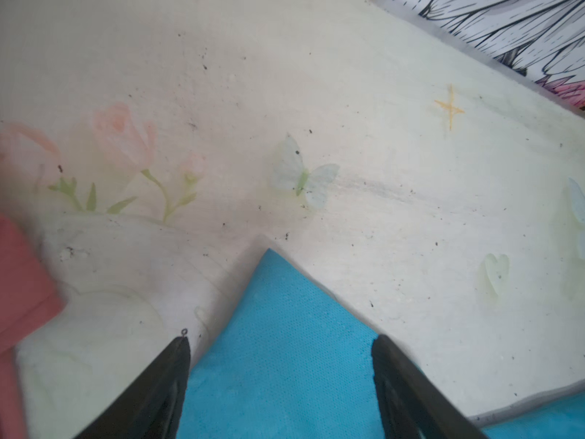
Can you tell me which is farther away, the surface at (135, 153) or the surface at (346, 321)?
A) the surface at (346, 321)
B) the surface at (135, 153)
Answer: A)
Can you tell me which is farther away, the surface at (58, 295) or the surface at (270, 37)?
A) the surface at (270, 37)
B) the surface at (58, 295)
Answer: A)
At what distance from the camera does the surface at (234, 116) appear?
A) 13 centimeters
B) 6 centimeters
Answer: A)
In the actual world, the surface at (234, 116) is how far from the surface at (135, 153)?
A) 5 centimeters
B) 25 centimeters
C) 11 centimeters
D) 2 centimeters
Answer: A)
How far off is the surface at (263, 336) from whoever took this picture?
A) 13 centimeters
B) 6 centimeters
Answer: A)
The surface at (216, 409): less than 20 centimeters from camera?
A) No
B) Yes
Answer: B)
